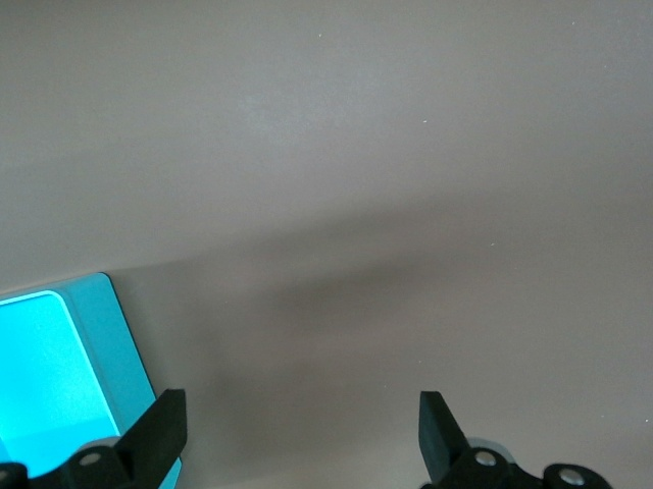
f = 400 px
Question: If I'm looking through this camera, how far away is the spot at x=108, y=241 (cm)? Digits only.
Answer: 48.5

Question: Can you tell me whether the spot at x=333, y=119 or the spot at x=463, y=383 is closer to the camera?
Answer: spot at x=333, y=119

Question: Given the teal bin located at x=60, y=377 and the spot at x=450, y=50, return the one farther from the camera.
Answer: teal bin located at x=60, y=377

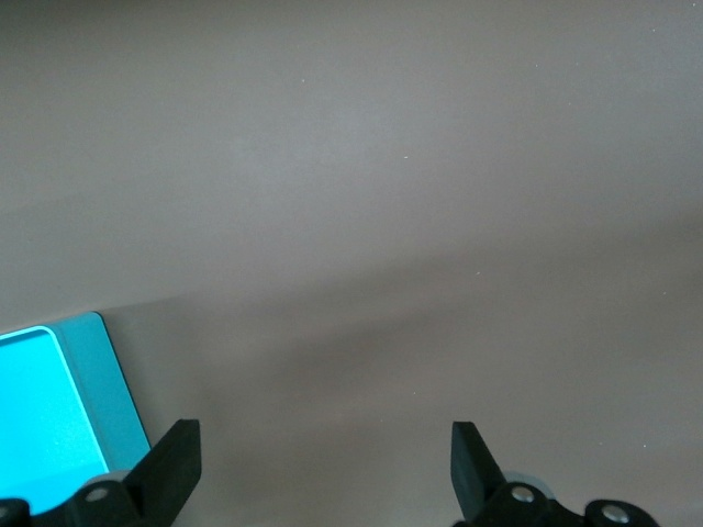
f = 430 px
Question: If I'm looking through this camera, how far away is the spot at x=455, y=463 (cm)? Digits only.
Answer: 14.5

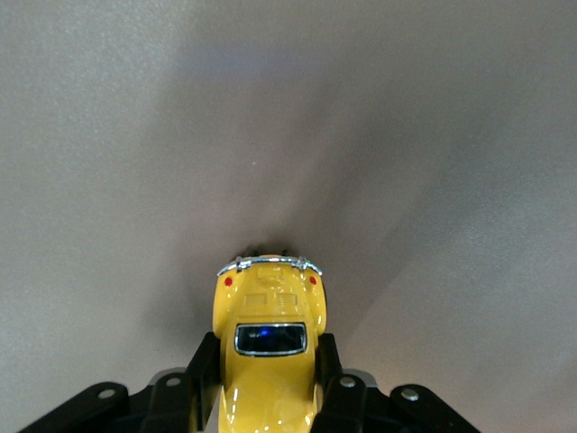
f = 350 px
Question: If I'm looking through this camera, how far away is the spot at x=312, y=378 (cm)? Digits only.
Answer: 12.9

